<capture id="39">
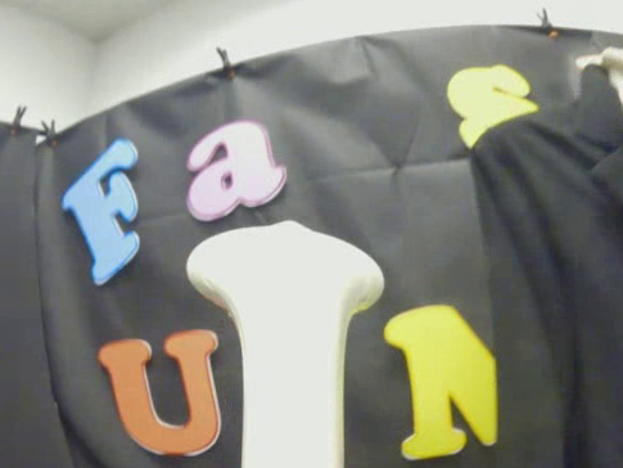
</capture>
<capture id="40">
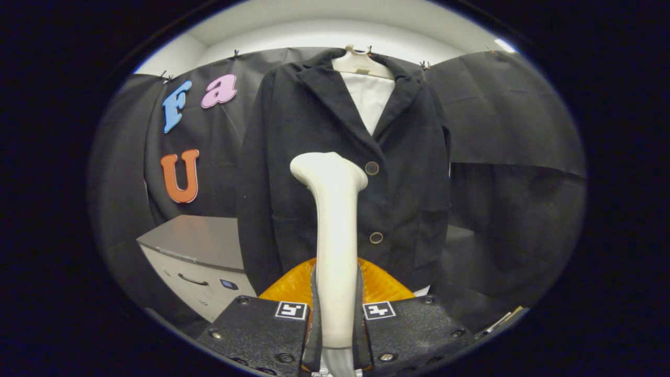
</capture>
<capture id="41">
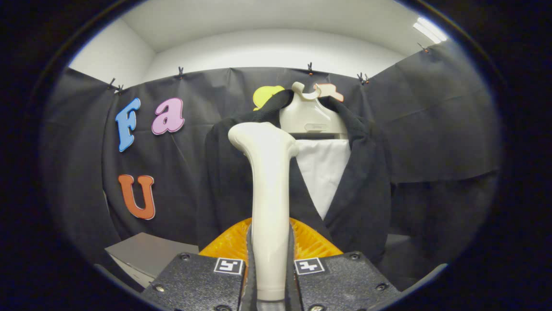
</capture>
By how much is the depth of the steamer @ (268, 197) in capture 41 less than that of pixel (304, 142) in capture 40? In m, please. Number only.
0.120

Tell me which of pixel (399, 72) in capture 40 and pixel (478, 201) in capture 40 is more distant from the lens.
pixel (478, 201) in capture 40

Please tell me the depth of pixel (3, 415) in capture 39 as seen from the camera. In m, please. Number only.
0.558

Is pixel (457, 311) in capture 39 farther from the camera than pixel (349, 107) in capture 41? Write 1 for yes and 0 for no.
0

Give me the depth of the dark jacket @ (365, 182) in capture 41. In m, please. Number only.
0.234

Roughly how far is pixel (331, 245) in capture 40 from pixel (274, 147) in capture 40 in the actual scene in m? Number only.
0.190

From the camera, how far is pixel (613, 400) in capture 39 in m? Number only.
0.191

